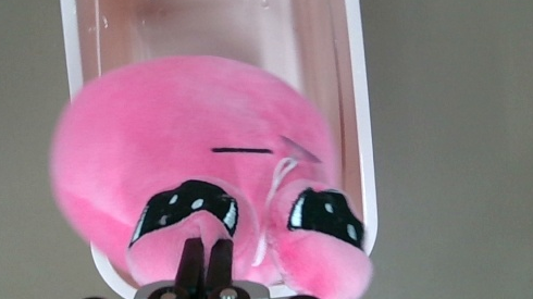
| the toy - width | 14.9 centimeters |
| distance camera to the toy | 21.3 centimeters |
